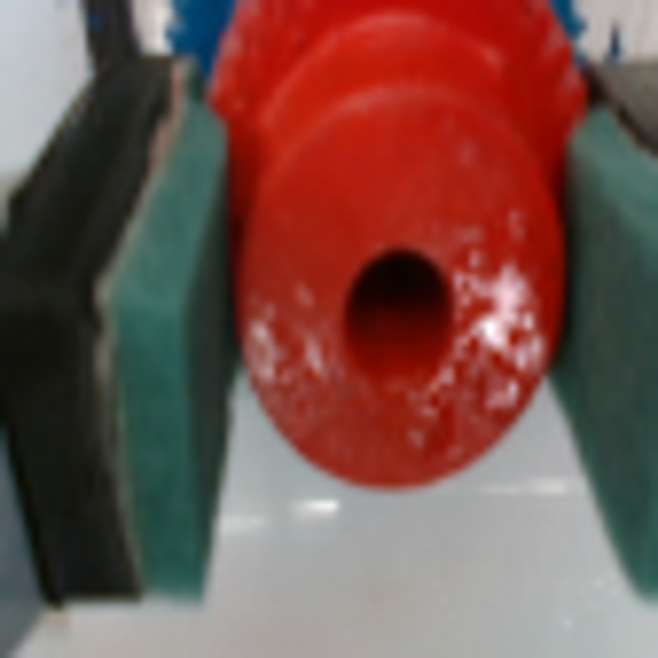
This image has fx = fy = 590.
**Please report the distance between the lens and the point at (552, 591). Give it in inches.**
16.3 in

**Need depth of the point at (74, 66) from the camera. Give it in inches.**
12.0 in

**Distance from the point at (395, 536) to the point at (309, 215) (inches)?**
13.7 in

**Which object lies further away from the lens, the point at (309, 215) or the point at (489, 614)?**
the point at (489, 614)

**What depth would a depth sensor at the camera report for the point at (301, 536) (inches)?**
15.3 in

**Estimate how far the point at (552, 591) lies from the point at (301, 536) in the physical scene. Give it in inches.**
7.9 in

